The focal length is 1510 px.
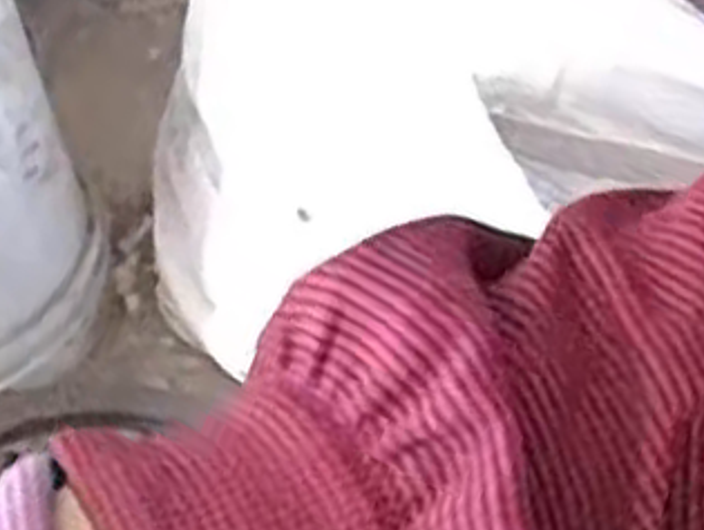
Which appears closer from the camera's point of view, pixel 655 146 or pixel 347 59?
pixel 655 146

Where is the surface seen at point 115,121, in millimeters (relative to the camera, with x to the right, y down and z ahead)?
(-227, -137, 1433)

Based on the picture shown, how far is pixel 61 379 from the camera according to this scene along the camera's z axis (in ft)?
3.776

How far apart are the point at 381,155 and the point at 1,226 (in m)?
0.338

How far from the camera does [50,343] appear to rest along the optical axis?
3.769ft

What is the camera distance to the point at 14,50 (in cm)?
103.4

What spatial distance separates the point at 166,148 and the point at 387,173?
380 millimetres

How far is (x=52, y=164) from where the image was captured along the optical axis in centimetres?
112.5

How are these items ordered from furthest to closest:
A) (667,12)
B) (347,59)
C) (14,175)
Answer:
(14,175) → (347,59) → (667,12)

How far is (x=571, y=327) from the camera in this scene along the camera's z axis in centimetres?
25.4

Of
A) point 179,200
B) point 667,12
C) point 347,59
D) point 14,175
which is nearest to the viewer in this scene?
point 667,12

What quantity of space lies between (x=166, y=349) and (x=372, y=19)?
19.48 inches

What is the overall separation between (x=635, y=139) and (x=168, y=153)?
570mm

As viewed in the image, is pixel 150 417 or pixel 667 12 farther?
pixel 150 417

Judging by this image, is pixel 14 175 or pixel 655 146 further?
pixel 14 175

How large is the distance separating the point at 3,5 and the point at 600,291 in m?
0.827

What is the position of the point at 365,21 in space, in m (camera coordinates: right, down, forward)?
(0.007, -0.130, 0.799)

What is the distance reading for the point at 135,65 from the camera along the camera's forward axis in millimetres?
1469

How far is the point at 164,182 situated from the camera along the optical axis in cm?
123.6

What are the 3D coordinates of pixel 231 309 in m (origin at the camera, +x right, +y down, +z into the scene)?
(-0.091, 0.034, 1.133)

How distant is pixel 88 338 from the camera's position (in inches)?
46.88

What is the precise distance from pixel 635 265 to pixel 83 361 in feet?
3.103

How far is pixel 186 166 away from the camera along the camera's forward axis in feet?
3.815
